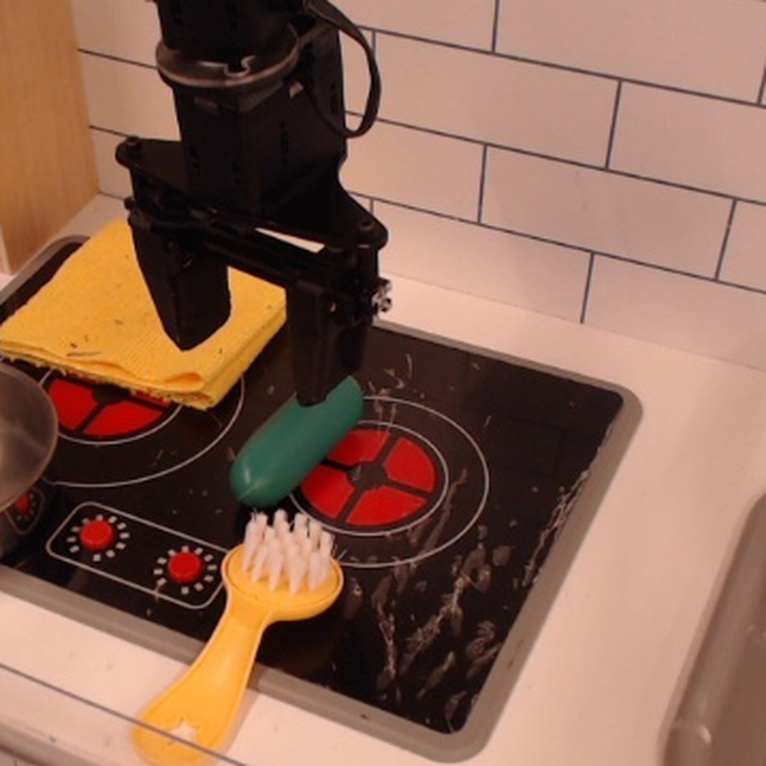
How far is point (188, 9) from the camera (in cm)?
34.6
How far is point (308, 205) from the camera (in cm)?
38.4
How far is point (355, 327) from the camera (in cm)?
41.5
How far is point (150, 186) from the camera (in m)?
0.419
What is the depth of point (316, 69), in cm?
37.6
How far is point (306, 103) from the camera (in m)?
0.379
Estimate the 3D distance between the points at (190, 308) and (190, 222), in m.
0.034
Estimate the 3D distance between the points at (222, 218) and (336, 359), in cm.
6.0
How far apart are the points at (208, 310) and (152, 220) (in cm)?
4.4
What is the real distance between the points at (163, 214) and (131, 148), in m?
0.024
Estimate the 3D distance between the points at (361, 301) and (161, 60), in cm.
8.8
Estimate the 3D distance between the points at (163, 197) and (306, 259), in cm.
5.4
